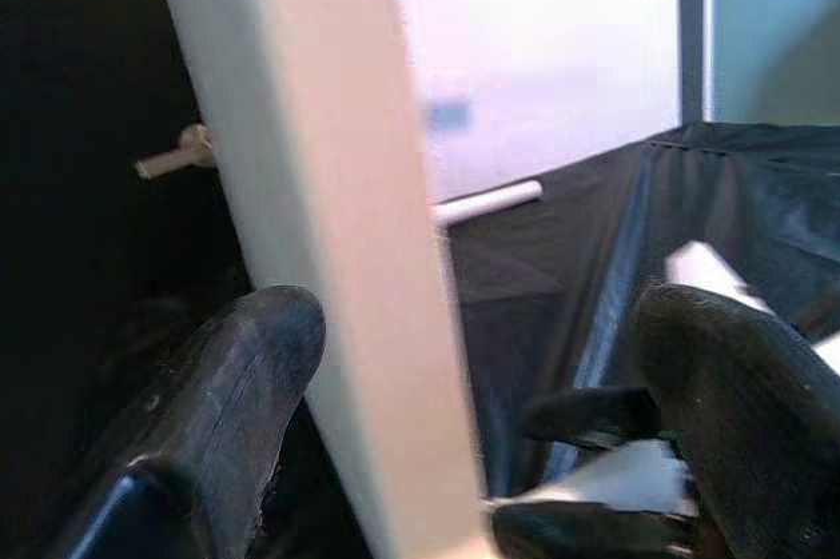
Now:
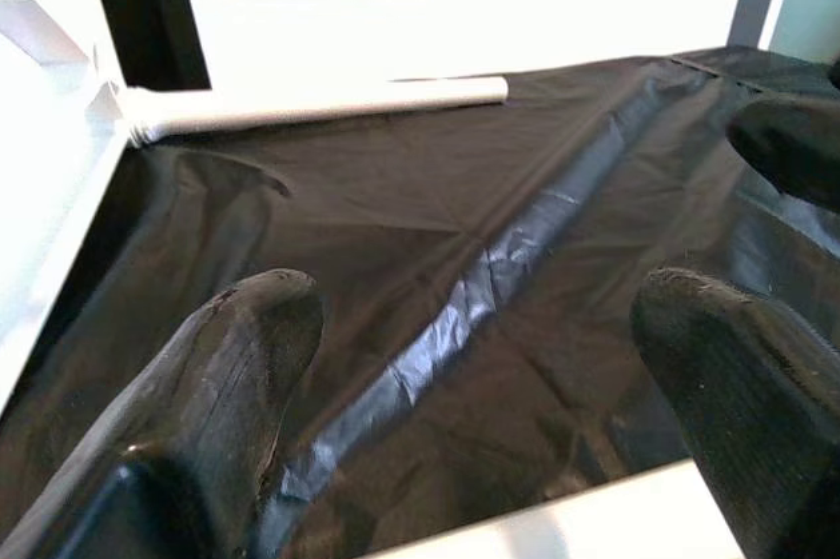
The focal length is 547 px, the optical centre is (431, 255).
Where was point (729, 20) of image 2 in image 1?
[677, 106]
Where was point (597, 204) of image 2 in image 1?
[651, 254]
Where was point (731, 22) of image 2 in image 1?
[679, 106]
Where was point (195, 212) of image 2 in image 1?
hidden
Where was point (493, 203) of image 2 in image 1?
[581, 268]
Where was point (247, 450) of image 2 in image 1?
on the gripper
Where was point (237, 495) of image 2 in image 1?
on the gripper
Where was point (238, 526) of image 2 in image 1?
on the gripper
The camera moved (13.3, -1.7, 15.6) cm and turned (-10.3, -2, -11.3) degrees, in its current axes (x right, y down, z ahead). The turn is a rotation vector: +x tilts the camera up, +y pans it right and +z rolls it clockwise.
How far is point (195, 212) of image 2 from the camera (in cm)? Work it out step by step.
In image 1: hidden, so can't triangulate
Depth by eye ≈ 37.7 cm
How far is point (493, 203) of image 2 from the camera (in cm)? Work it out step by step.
In image 1: (581, 268)
Lens distortion: small
Without the rotation = (581, 268) rotated by (10.3, 2, 11.3) degrees = (607, 201)
Parallax in x = 607 - 493 = 114 px
Pixels from centre = 607 - 431 = 176 px
Depth = (focal length · move right - pixels from centre · move ahead) / parallax = (547 · 13.3 - 176 · 15.6) / 114 = (7275.1 - 2745.6) / 114 = 4529.5 / 114 = 39.7 cm
